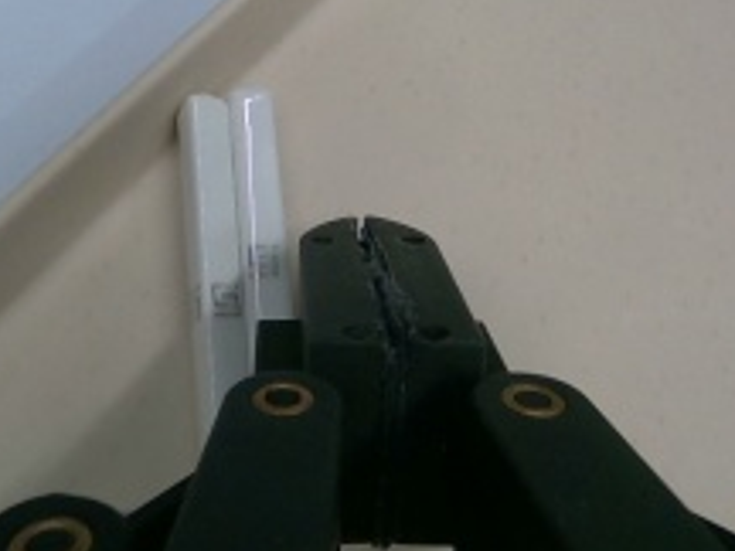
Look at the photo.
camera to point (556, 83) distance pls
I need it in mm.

Approx. 143 mm.

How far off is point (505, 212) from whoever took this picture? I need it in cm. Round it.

Approx. 13 cm.

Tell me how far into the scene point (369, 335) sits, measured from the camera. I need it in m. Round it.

Approx. 0.08 m.

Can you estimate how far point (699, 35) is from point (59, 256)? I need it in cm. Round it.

Approx. 13 cm.

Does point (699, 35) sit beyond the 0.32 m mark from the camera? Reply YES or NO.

NO.

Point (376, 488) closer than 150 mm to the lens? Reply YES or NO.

YES.

